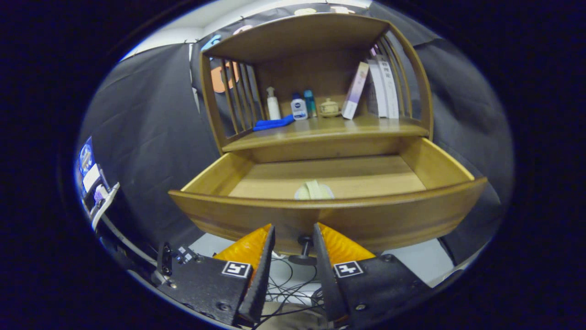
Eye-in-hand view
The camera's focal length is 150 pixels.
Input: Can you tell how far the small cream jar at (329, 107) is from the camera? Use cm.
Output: 50.9
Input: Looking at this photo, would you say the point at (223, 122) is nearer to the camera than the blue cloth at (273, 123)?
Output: no
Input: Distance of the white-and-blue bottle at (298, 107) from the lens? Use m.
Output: 0.571
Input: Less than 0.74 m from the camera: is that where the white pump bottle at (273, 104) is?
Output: yes
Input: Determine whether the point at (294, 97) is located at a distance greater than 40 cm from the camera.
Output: yes
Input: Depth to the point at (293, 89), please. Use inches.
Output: 22.5
